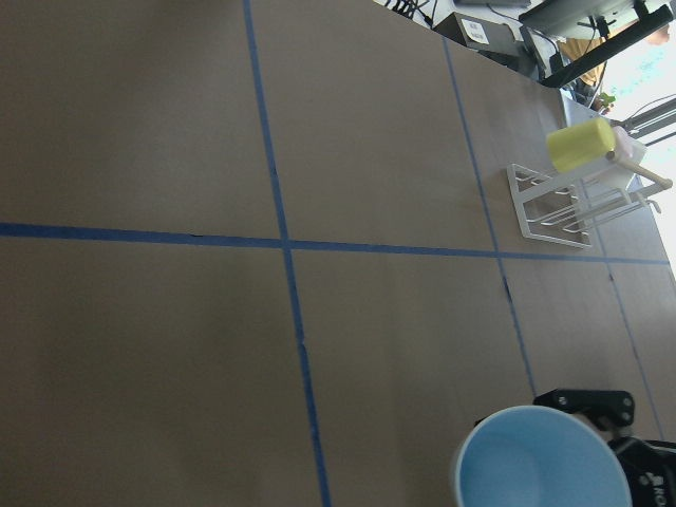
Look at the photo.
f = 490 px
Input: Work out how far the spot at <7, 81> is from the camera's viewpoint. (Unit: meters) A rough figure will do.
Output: 0.39 m
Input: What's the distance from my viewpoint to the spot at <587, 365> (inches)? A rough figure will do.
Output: 33 in
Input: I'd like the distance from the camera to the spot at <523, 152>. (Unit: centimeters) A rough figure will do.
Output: 92 cm
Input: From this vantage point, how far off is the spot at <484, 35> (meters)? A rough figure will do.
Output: 1.05 m
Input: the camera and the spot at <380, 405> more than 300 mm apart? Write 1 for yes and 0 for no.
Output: 1
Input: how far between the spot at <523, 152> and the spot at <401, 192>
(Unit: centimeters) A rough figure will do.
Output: 39 cm
